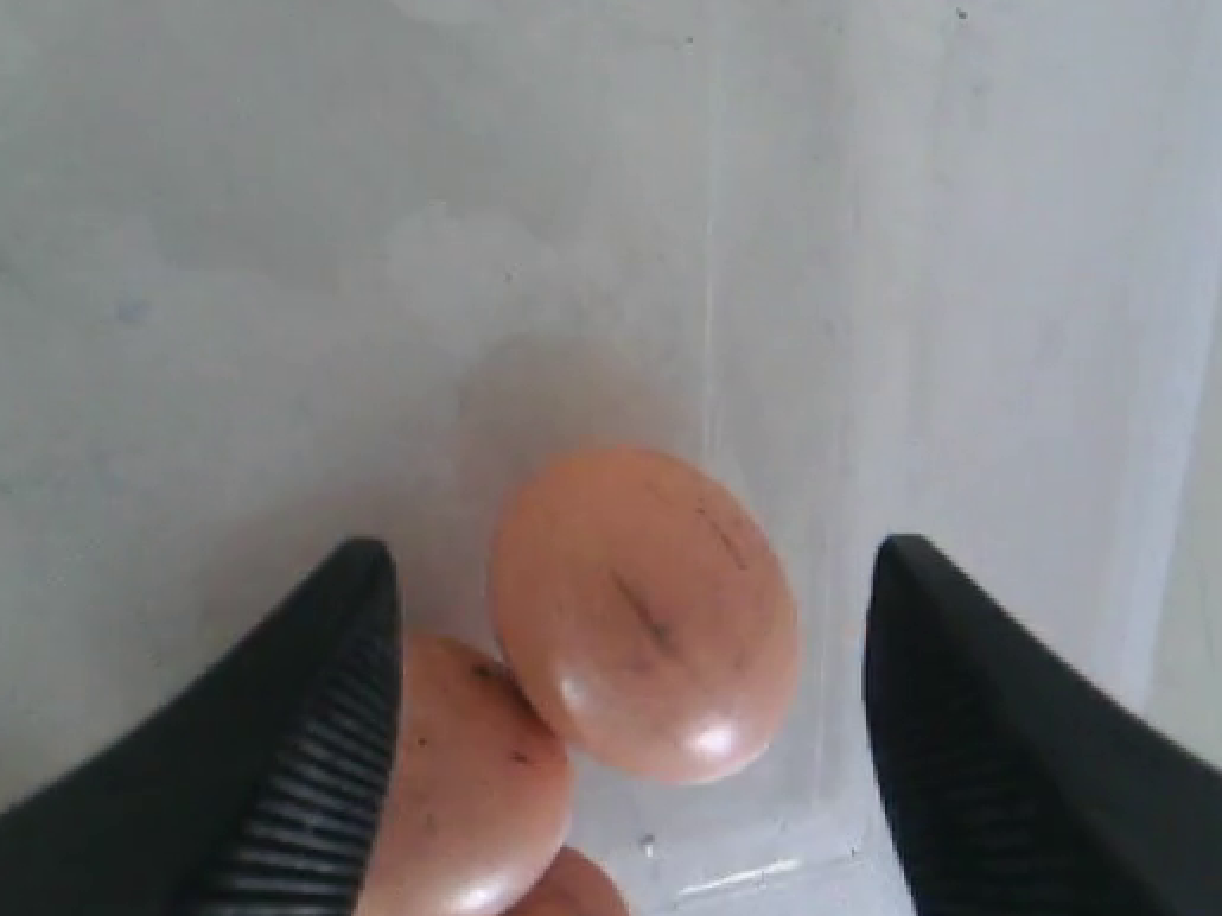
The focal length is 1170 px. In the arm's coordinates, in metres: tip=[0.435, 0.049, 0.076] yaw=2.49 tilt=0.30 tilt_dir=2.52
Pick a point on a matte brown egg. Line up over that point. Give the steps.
Matte brown egg: pixel (644, 613)
Spot straight below the gripper: (498, 343)
Error right in the picture: about 0.012 m
Error up in the picture: about -0.025 m
Picture right, in the arm's axes = (cos(yaw), sin(yaw)) = (cos(2.49), sin(2.49)) = (-0.795, 0.606)
Picture up, in the arm's axes = (-sin(yaw), cos(yaw)) = (-0.606, -0.795)
Move = error right * picture right + error up * picture up = 0.012 * (-0.795, 0.606) + (-0.025) * (-0.606, -0.795) = (0.006, 0.027) m
Target = tip + move = (0.435, 0.049) + (0.006, 0.027) = (0.441, 0.076) m
Length of the move = sqrt(0.006^2 + 0.027^2) = 0.028 m
Lined up already (within 0.02 m)? 0.028 >= 0.02, so no
